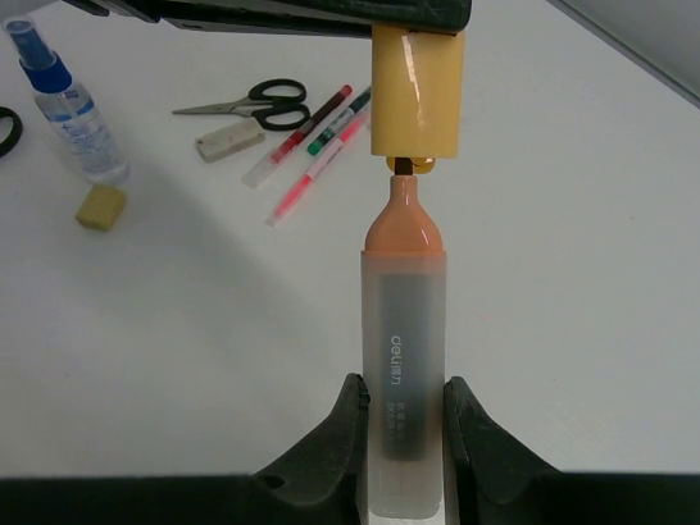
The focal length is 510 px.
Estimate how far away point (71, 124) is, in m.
0.34
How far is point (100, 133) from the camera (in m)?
0.36
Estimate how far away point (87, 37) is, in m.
0.45
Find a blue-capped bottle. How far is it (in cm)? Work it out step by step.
Pixel: (64, 101)
Opposite edges: (43, 114), (84, 87)
Size in the image = sqrt((84 - 43)^2 + (114 - 87)^2) = 49 px
True size: about 3.1 cm
Depth = focal length * true size / size in the image = 510 * 3.1 / 49 = 32.3 cm
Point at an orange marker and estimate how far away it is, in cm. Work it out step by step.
Pixel: (403, 256)
Opposite edges: (403, 159), (403, 516)
Size in the image = 516 - 159 = 357 px
True size: about 9.5 cm
Depth = focal length * true size / size in the image = 510 * 9.5 / 357 = 13.6 cm
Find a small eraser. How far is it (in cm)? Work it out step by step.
Pixel: (246, 133)
Opposite edges: (199, 152), (261, 128)
Size in the image = sqrt((261 - 199)^2 + (152 - 128)^2) = 66 px
True size: about 5.5 cm
Depth = focal length * true size / size in the image = 510 * 5.5 / 66 = 42.5 cm
